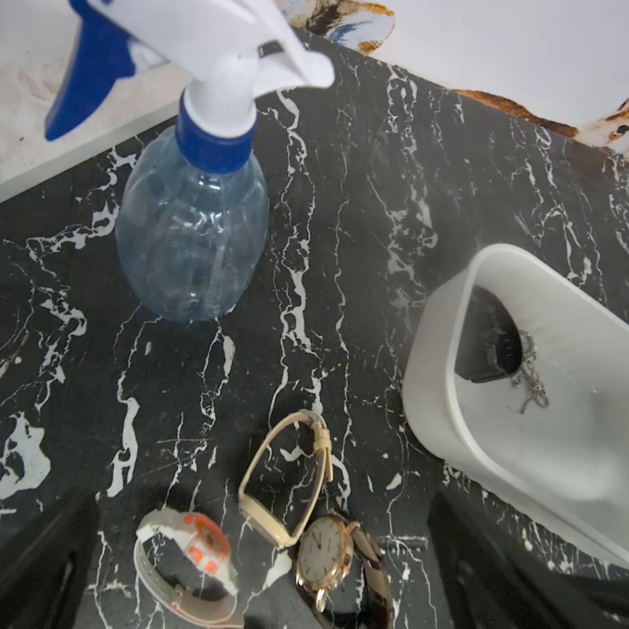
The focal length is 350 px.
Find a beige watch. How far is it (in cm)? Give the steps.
Pixel: (257, 514)
Edges: (258, 531), (320, 416)
Size in the image = √((320 − 258)² + (531 − 416)²) = 131 px
Physical size ≈ 7.5 cm
Distance = focal length × physical size / size in the image = 350 × 7.5 / 131 = 20.0 cm
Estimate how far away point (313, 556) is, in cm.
20.6
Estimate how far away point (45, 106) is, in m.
0.247
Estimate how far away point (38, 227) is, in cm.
23.5
